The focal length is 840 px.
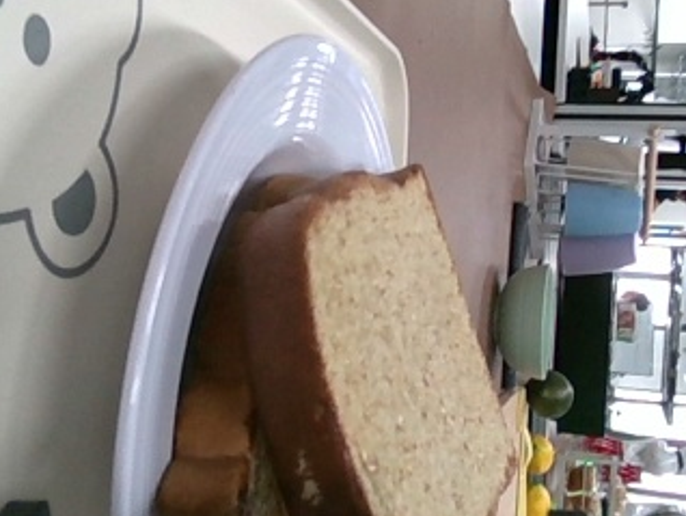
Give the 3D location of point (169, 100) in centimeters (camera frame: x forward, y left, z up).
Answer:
(23.4, 4.9, 4.4)

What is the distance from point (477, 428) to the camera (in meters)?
0.271

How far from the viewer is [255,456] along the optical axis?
0.611 ft

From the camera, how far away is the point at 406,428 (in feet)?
0.686

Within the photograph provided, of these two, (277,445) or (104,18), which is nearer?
(277,445)

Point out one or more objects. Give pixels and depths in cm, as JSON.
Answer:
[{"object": "plate", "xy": [195, 249], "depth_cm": 18.6}]

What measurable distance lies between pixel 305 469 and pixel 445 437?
6.8cm

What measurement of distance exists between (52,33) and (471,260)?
618 millimetres

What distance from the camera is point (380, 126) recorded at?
326 mm

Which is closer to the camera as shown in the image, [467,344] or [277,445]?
[277,445]

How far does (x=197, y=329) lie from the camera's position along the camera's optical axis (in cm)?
19.9

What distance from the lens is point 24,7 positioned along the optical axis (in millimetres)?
174

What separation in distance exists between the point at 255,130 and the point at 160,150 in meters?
0.033

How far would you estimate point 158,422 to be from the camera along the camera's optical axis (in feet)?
0.576

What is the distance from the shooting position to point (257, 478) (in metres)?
0.186

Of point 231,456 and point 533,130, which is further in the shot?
point 533,130

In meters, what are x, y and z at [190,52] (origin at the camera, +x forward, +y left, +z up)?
(0.243, 0.044, 0.060)

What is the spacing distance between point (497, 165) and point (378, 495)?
74.6 cm
